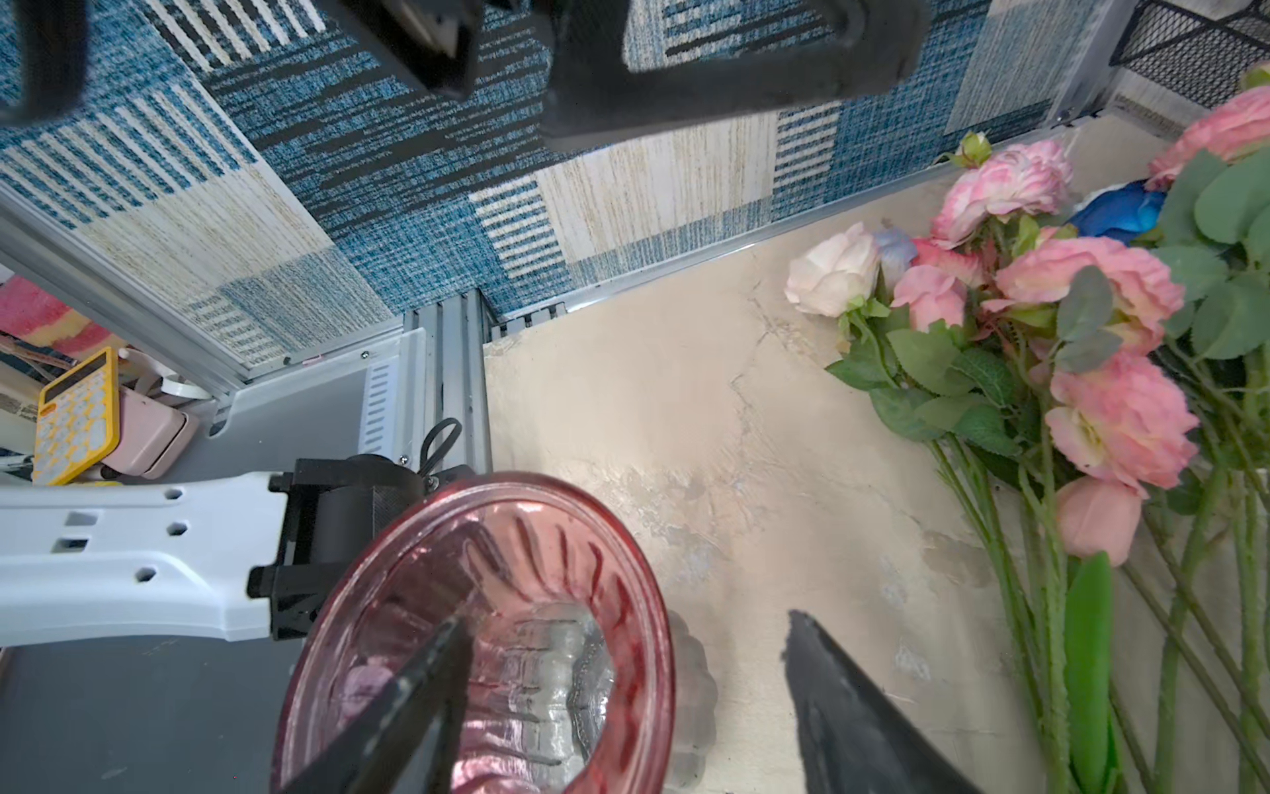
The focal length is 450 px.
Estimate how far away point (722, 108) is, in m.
0.09
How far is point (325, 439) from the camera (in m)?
0.45
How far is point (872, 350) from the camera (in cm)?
35.3
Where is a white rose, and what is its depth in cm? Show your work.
Pixel: (831, 282)
Endpoints: (817, 244), (850, 304)
Span in pixels = sqrt((850 - 817)**2 + (304 - 244)**2) = 68 px
Actual span ~ 4.8 cm
Distance from the camera = focal length * actual span / span in pixels = 450 * 4.8 / 68 = 31.8 cm
